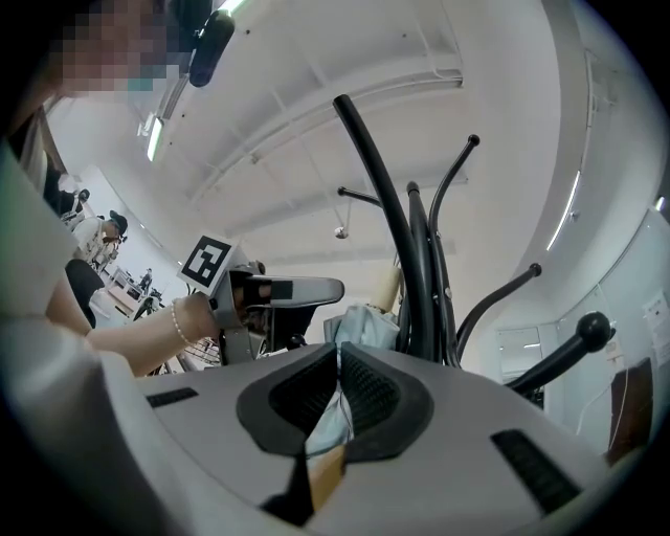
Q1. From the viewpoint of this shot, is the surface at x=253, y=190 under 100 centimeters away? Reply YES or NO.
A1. NO

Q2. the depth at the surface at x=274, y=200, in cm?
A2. 275.7 centimeters

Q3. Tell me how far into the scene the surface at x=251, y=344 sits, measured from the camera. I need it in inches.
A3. 6.0 inches

